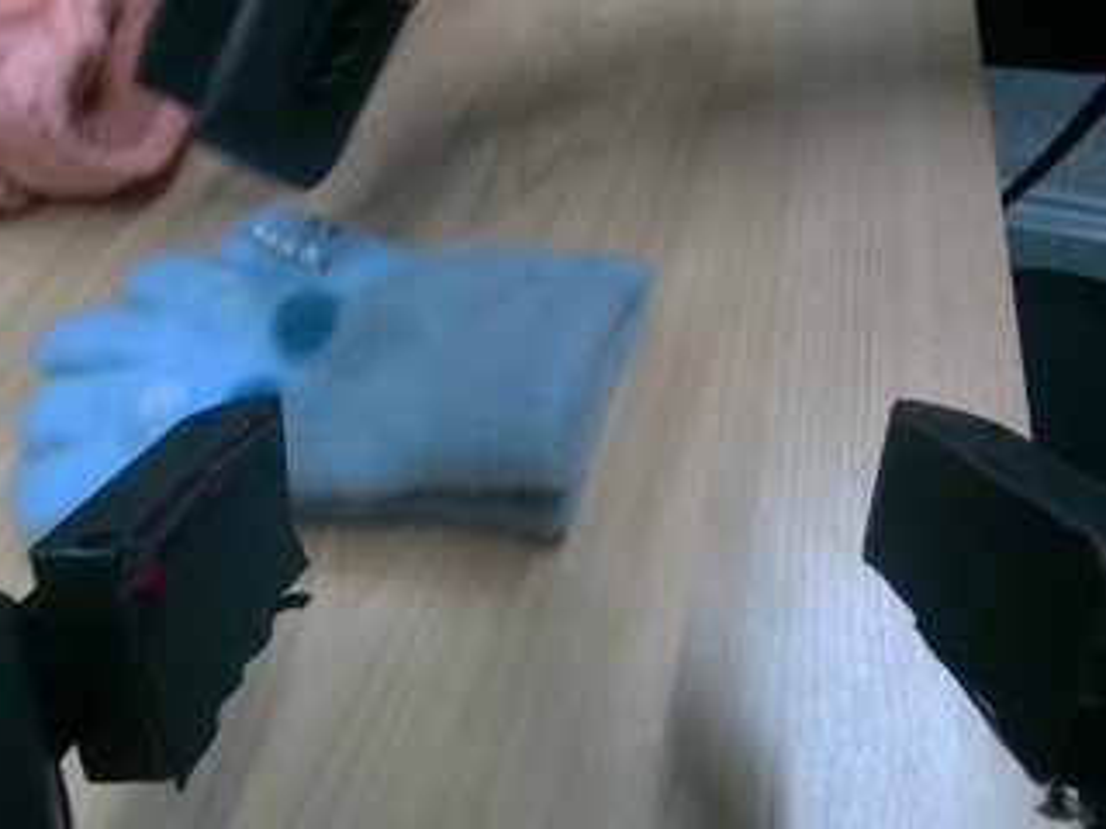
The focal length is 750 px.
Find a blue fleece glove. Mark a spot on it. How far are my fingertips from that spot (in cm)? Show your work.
Where the fingertips would meet: pixel (575, 464), depth: about 11.4 cm
Blue fleece glove: pixel (437, 354), depth: about 16.1 cm
Ahead = object depth - fingertip depth = 16.1 - 11.4 = 4.7 cm
Right of the fingertips: about -2.6 cm
Down from the fingertips: about -2.1 cm
Distance = sqrt(ahead^2 + right^2 + down^2) = sqrt(4.7^2 + (-2.6)^2 + (-2.1)^2) = 5.8 cm
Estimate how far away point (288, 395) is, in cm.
16.0
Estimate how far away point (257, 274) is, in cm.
17.7
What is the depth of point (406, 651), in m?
0.139
